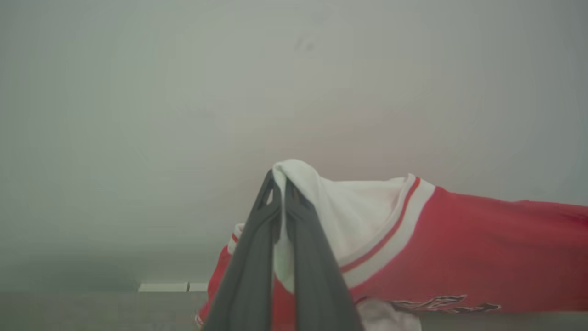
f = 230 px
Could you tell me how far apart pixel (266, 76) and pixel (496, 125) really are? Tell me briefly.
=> Estimated: 33.9 cm.
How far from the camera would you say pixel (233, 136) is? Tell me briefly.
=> Roughly 31.0 cm.
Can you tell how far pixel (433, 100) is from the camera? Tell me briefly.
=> 30.0 cm or so.
